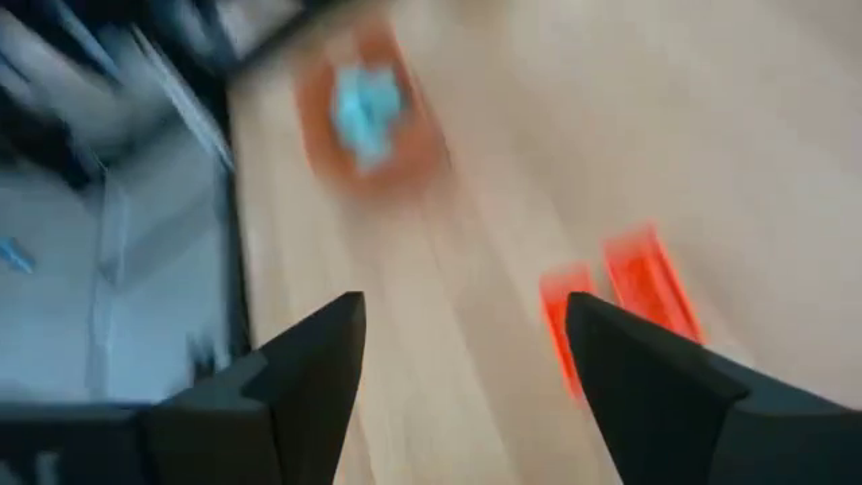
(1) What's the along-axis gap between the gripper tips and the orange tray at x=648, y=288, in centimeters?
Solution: About 11.6 cm.
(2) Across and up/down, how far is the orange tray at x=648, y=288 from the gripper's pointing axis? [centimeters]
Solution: Right 10.9 cm, down 5.2 cm.
